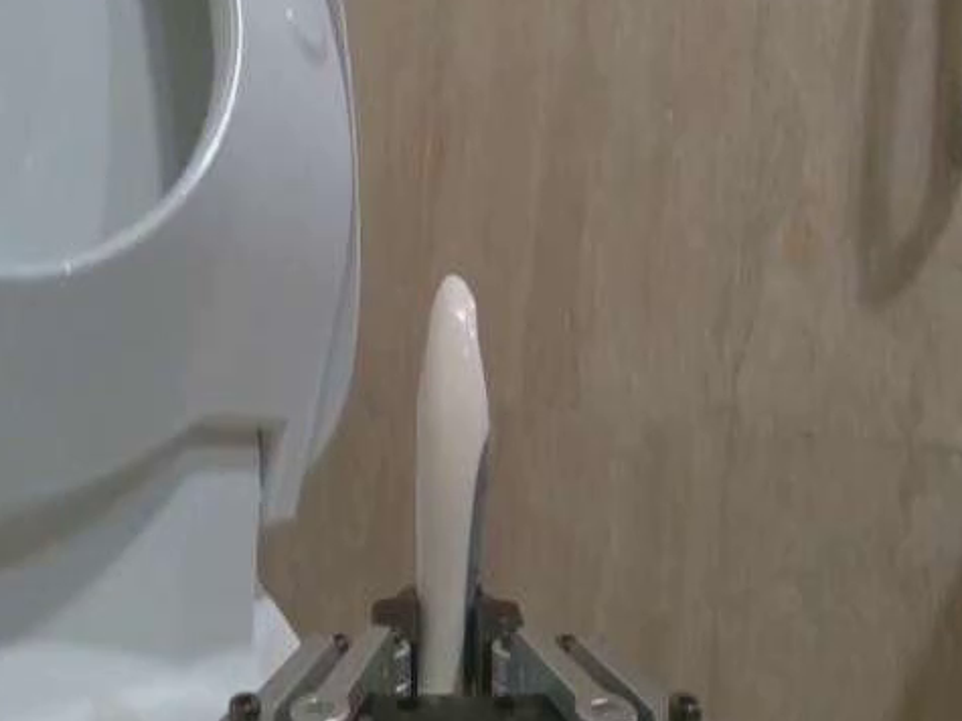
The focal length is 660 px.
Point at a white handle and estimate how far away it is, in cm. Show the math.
Location: (450, 389)
Edges: (416, 484), (476, 485)
Apparent size = √((476 - 416)² + (485 - 484)²) = 60 px
True size ≈ 1.8 cm
Distance = focal length · true size / apparent size = 660 · 1.8 / 60 = 19.8 cm
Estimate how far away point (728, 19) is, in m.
0.551
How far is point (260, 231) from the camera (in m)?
0.298
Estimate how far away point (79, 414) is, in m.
0.238
